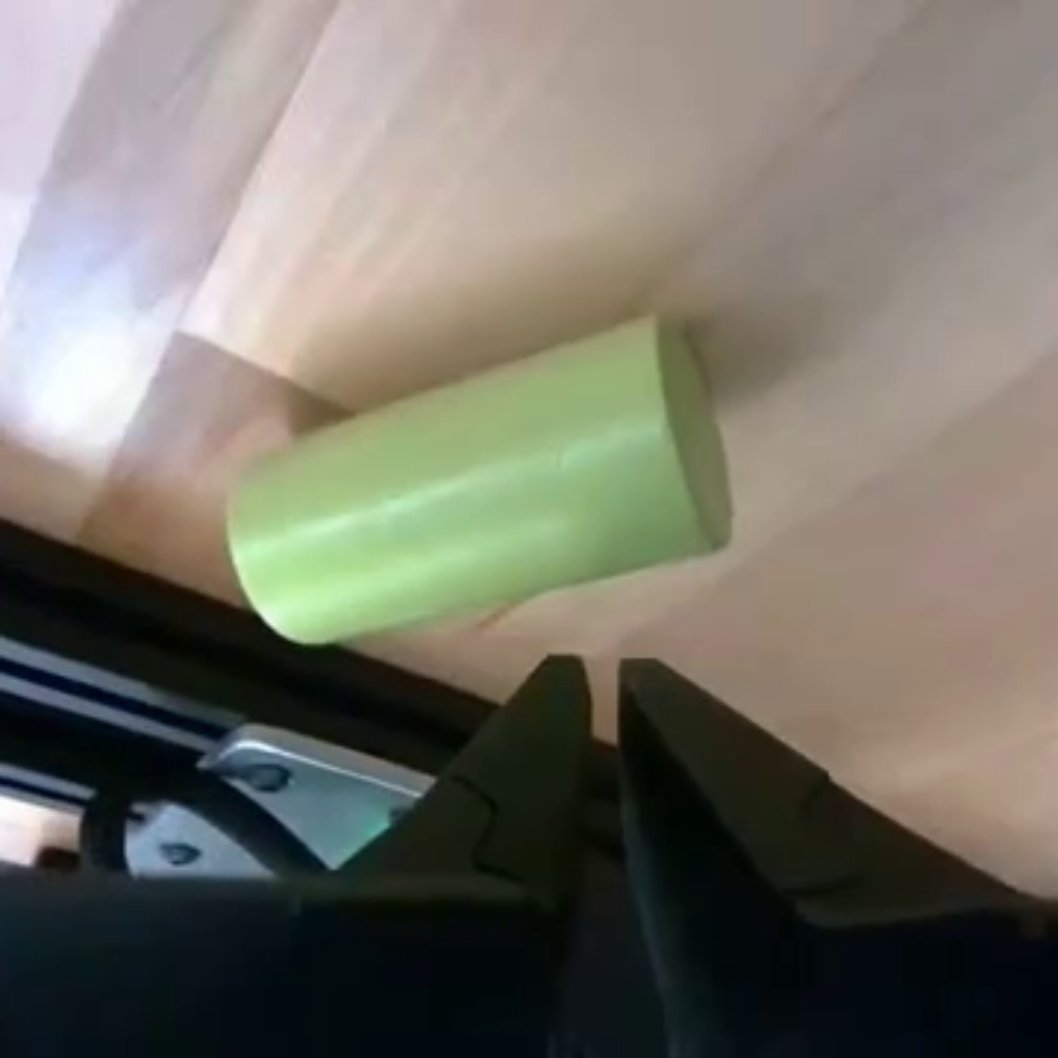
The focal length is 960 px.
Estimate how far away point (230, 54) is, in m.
0.097
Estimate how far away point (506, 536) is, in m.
0.111
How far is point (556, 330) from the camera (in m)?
0.122
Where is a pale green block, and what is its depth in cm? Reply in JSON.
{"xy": [530, 483], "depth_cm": 10.7}
